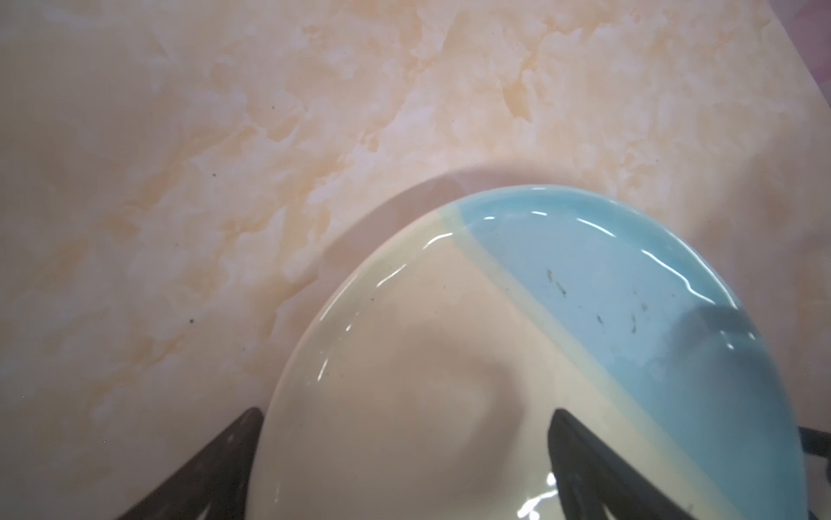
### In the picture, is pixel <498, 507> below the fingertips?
Yes.

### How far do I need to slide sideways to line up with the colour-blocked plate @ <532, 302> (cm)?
Right by 5.5 centimeters.

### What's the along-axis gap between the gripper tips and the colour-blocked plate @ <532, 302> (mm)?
39 millimeters.

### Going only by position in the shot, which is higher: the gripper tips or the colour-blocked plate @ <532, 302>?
The colour-blocked plate @ <532, 302>.

